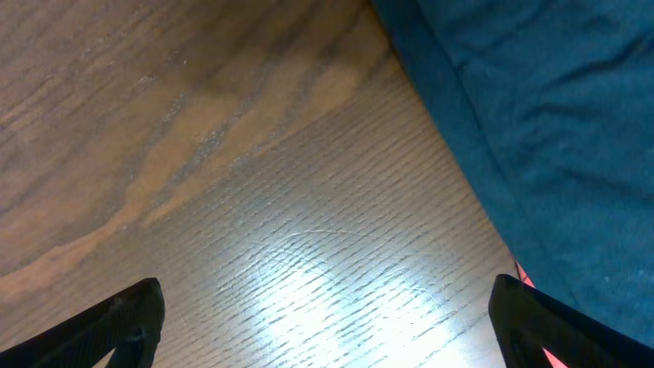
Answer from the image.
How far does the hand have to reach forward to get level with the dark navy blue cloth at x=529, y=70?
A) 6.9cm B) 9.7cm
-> B
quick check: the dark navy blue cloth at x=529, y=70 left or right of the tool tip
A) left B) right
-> B
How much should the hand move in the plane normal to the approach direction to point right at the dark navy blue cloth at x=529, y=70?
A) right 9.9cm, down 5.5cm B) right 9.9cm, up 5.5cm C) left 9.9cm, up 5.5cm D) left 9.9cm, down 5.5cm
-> B
